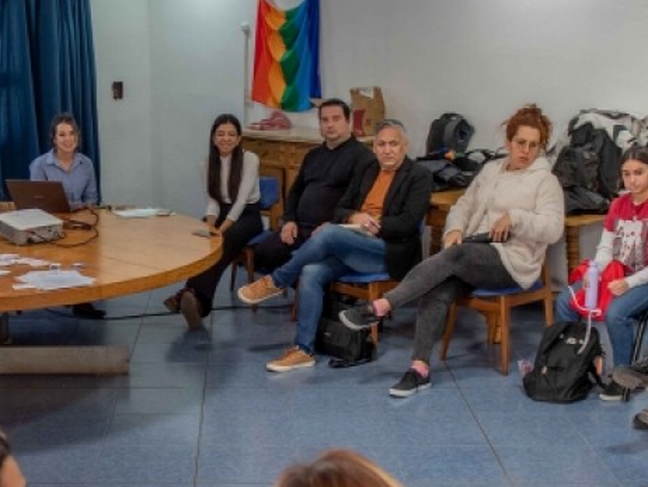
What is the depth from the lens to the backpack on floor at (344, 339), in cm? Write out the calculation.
Edges: (339, 293), (339, 368)
Real size parallel to the image plane ≈ 34.6 cm
Apparent size = 368 - 293 = 75 px
Focal length ≈ 1270 px
Depth = focal length × real size / apparent size = 1270 × 34.6 / 75 = 585.9 cm
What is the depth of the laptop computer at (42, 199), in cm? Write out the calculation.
Edges: (7, 192), (67, 199)
Real size parallel to the image plane ≈ 29.8 cm
Apparent size = √((67 - 7)² + (199 - 192)²) = 60 px
Depth = focal length × real size / apparent size = 1270 × 29.8 / 60 = 630.8 cm
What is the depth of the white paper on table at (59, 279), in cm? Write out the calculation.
Edges: (14, 285), (94, 279)
Real size parallel to the image plane ≈ 30.7 cm
Apparent size = √((94 - 14)² + (285 - 279)²) = 80 px
Depth = focal length × real size / apparent size = 1270 × 30.7 / 80 = 487.4 cm
